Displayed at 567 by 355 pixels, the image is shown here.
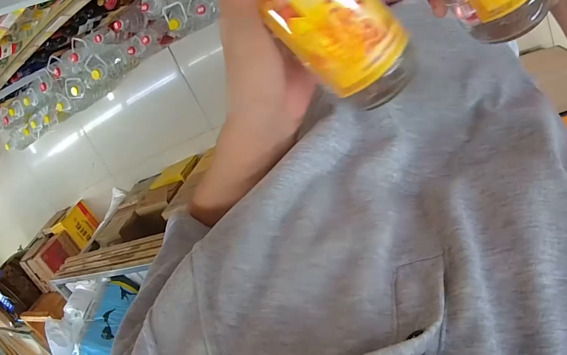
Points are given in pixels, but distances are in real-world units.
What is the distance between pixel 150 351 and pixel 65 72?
1.674m

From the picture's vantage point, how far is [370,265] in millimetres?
186

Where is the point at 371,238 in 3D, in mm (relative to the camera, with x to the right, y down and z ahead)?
(49, 35, 198)

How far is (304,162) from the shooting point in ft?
0.837

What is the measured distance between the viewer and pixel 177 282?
228mm

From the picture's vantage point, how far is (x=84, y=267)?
134.5 cm

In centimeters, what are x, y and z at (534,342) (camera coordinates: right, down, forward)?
(11.2, 8.0, 12.6)

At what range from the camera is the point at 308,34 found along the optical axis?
0.188 metres

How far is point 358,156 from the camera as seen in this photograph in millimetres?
255

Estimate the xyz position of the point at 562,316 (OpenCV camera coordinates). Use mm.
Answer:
(129, 70, 126)

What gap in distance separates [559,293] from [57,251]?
2480 mm

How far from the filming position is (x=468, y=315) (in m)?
0.144

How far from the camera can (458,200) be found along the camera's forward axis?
19.7cm

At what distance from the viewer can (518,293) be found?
146 mm

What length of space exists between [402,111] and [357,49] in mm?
102
